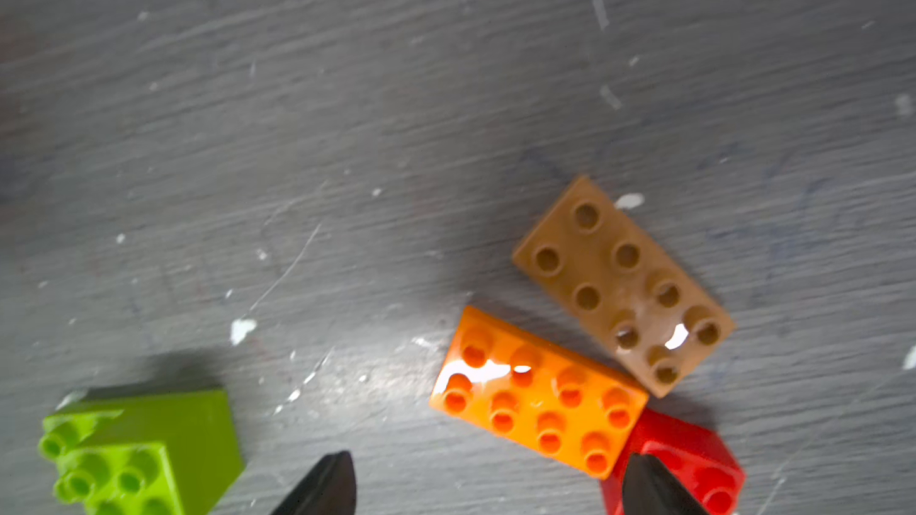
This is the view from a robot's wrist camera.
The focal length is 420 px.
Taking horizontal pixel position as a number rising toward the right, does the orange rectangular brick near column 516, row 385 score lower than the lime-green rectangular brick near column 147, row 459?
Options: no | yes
no
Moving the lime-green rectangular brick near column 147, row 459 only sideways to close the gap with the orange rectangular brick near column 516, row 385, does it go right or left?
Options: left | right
right
